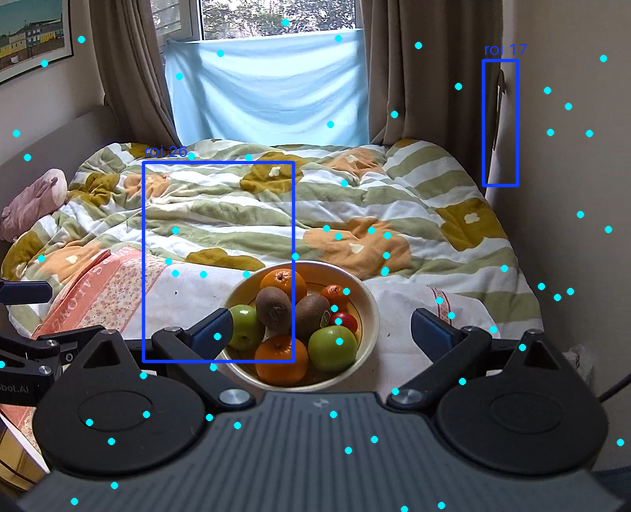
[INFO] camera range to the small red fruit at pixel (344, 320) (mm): 335
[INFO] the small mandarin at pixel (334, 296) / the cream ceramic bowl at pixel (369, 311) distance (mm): 47
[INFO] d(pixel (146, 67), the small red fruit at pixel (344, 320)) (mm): 1624
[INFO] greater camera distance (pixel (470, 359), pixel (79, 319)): pixel (79, 319)
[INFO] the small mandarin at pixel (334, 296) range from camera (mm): 361
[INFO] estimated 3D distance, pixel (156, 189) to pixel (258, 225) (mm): 529
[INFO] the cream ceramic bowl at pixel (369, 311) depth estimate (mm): 348
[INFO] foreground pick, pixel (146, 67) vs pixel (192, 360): pixel (192, 360)
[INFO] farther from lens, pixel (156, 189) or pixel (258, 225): pixel (156, 189)
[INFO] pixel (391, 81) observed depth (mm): 1015
